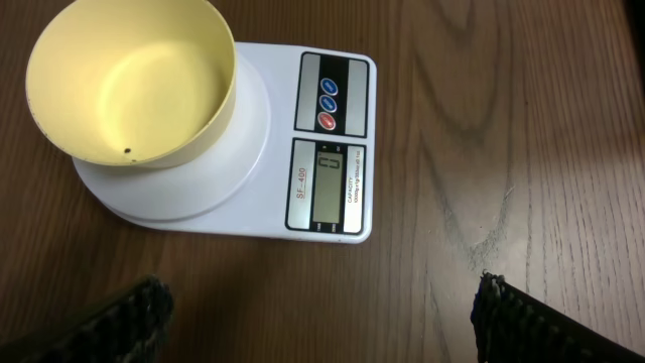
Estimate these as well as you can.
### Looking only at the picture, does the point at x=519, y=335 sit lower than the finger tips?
yes

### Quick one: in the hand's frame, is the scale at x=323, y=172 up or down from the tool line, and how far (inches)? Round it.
down by 1 inch

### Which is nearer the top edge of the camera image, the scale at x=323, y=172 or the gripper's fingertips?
the scale at x=323, y=172

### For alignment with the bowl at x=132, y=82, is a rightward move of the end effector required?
no

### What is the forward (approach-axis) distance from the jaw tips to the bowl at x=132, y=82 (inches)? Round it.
6 inches

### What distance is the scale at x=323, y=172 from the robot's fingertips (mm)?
152 millimeters

